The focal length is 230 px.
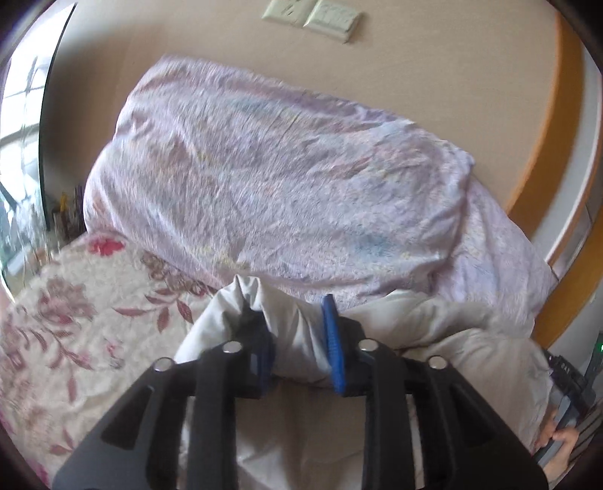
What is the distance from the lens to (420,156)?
0.307m

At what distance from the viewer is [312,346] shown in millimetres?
96

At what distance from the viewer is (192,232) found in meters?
0.281

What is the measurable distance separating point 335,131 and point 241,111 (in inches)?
5.29

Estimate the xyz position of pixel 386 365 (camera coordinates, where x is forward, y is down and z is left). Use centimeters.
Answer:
(6.2, 3.7, -2.7)

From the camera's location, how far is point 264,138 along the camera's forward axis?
28.0cm

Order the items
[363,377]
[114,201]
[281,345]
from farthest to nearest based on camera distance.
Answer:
[114,201]
[281,345]
[363,377]

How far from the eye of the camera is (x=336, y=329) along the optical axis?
8.6 centimetres

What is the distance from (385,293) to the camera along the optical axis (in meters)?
0.315

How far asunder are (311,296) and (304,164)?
0.179 metres

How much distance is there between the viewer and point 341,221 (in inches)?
12.02

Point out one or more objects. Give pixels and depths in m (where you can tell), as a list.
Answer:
- lilac pillows [283, 181]: 0.305 m
- flowered bedspread [75, 302]
- pale grey-white garment [433, 339]: 0.112 m

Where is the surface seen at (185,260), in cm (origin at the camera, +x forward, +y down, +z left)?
(29.1, 1.9, 15.8)

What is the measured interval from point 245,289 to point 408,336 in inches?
3.52

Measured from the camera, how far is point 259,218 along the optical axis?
304 mm

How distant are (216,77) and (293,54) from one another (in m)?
0.147

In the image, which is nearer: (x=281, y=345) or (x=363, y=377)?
(x=363, y=377)

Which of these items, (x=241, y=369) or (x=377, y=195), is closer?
(x=241, y=369)
